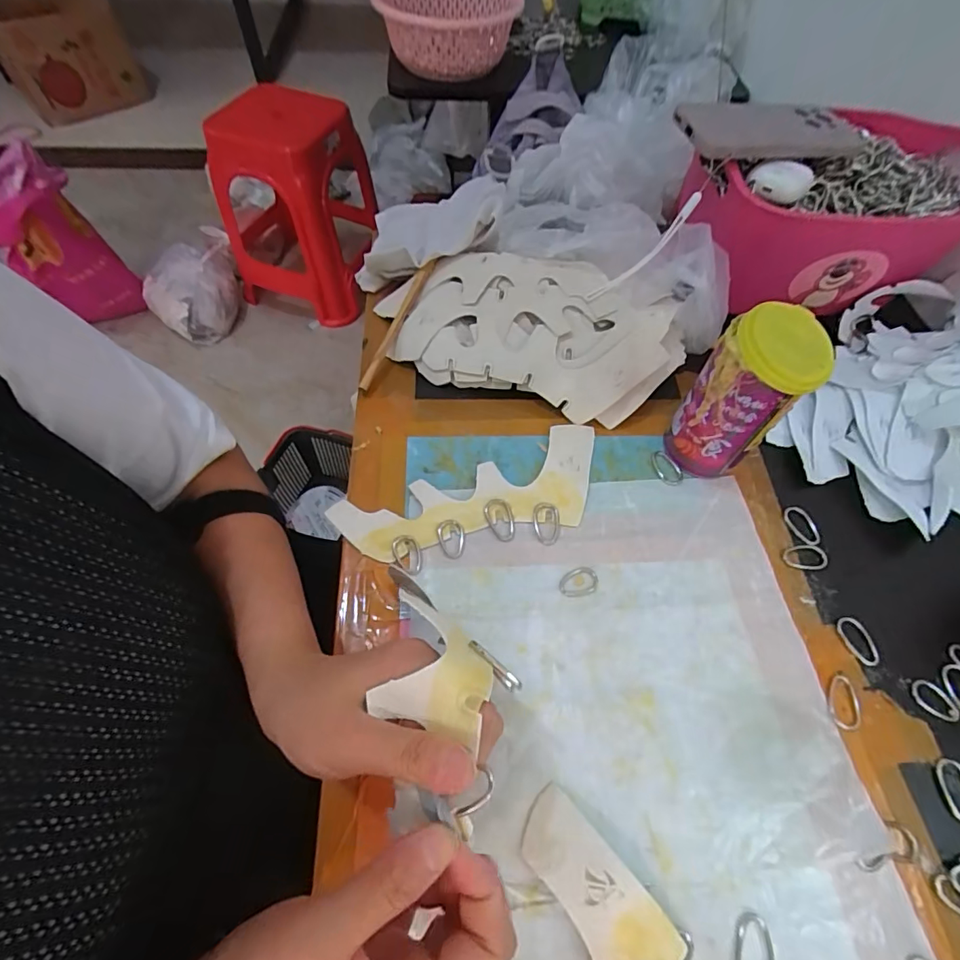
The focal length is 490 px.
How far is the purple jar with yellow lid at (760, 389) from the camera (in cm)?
36.4
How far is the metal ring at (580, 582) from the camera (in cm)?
35.5
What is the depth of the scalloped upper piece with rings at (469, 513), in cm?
38.4
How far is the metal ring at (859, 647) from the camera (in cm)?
34.3
